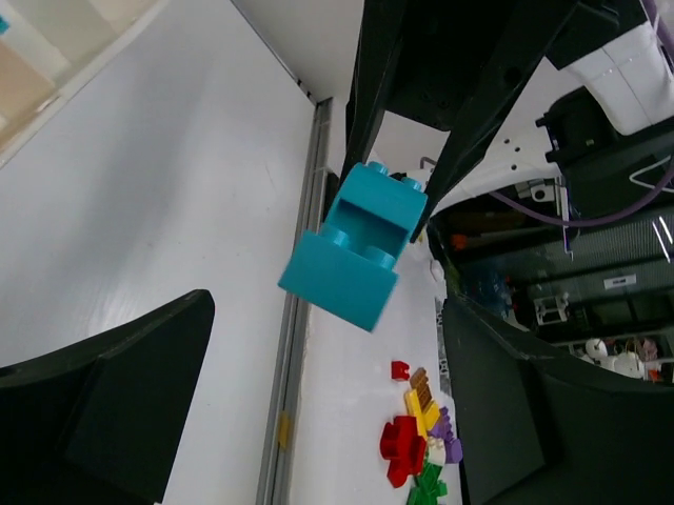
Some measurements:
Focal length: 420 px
Distance from the claw tips to the rail at (x=299, y=347) is estimated at 398 mm.
